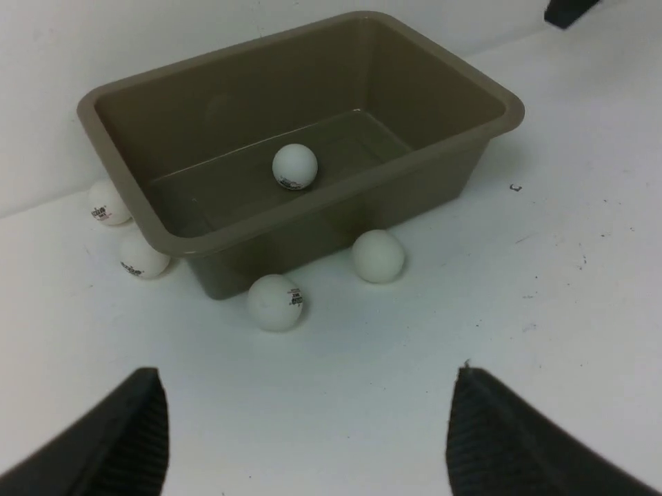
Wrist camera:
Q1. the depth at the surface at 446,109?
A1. 55.9 centimeters

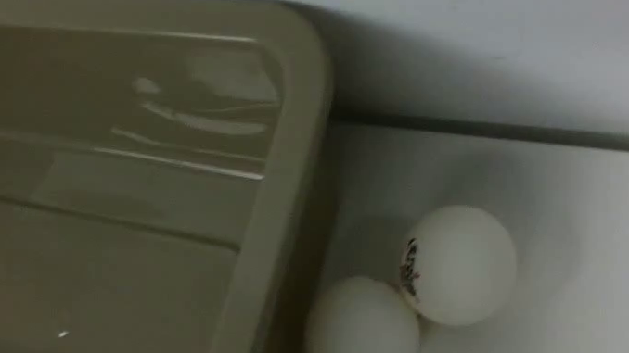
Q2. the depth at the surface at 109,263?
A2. 37.6 centimeters

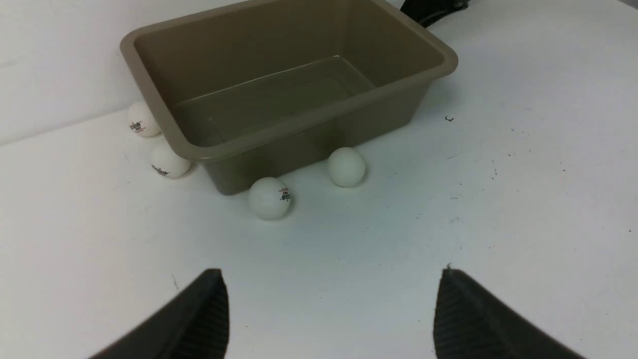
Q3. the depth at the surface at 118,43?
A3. 51.1 centimeters

